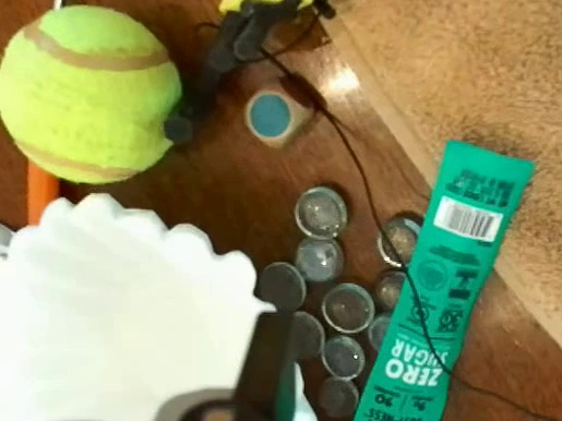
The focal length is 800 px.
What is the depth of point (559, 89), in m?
0.28
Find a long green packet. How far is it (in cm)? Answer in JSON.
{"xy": [482, 178], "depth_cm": 27.4}
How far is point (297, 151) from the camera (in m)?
0.31
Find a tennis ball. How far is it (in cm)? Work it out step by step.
Position in the image: (90, 76)
Opposite edges: (68, 180), (105, 9)
Apparent size = √((105 − 68)² + (180 − 9)²) = 175 px
Actual size ≈ 6.2 cm
Depth = focal length × actual size / apparent size = 800 × 6.2 / 175 = 28.3 cm
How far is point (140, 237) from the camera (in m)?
0.30
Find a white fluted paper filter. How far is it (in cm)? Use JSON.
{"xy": [118, 311], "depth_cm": 33.9}
